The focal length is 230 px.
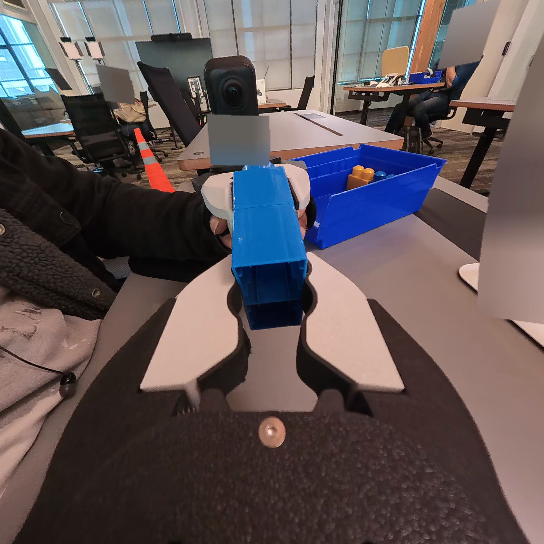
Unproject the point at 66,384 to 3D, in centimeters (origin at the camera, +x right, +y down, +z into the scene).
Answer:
(-19.9, 10.9, 22.1)

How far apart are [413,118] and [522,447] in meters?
3.891

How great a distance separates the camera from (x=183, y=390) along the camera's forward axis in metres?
0.062

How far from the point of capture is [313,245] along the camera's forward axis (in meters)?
0.418

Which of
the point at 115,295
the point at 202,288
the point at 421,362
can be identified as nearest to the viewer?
the point at 421,362

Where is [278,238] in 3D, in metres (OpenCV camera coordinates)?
(0.003, -0.016, 0.106)

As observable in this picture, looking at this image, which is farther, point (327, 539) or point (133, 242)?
point (133, 242)

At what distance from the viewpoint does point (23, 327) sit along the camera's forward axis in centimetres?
22.0

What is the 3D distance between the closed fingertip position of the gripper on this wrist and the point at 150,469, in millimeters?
113

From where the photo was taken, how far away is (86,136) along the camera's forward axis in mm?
2666

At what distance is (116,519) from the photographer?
3.8 cm

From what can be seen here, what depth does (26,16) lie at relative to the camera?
4.086 metres

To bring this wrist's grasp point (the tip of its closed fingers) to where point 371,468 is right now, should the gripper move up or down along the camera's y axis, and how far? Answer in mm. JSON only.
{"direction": "down", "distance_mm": 47}

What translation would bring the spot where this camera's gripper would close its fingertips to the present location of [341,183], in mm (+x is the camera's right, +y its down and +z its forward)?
(181, -220, 447)

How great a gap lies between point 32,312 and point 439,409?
35.5 cm

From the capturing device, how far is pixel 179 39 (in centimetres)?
442.4

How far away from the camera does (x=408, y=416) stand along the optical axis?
56 millimetres

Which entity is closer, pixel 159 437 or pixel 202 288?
pixel 159 437

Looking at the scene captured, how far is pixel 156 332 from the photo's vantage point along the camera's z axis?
7.8 centimetres

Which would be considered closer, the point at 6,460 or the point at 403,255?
the point at 6,460

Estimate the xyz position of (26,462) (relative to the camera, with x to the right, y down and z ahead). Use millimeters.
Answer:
(-205, 159, 191)

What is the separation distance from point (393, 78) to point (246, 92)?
3474 mm

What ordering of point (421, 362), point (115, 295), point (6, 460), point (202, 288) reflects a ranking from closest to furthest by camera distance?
1. point (421, 362)
2. point (202, 288)
3. point (6, 460)
4. point (115, 295)

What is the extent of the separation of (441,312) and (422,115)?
3612 millimetres

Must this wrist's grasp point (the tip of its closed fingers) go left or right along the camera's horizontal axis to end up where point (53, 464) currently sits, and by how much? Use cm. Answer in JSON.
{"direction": "left", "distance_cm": 4.6}

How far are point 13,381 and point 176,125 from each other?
1.029 m
